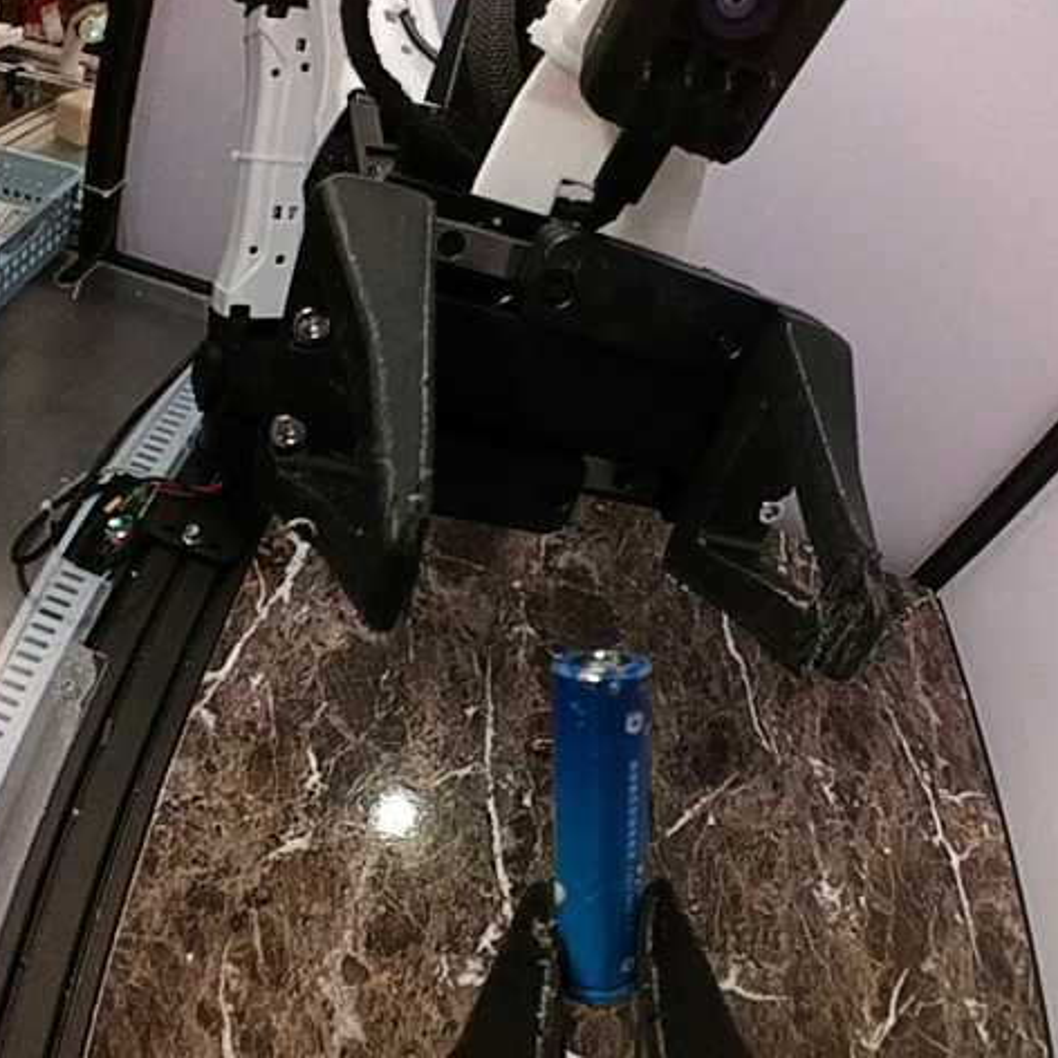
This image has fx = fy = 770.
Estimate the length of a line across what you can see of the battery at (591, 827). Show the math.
Actual size ≈ 1.1 cm
Endpoints: (554, 827), (651, 827)
Apparent size = 651 - 554 = 97 px
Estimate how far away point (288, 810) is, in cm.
39.4
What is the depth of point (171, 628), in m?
0.43
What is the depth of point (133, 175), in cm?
58.0
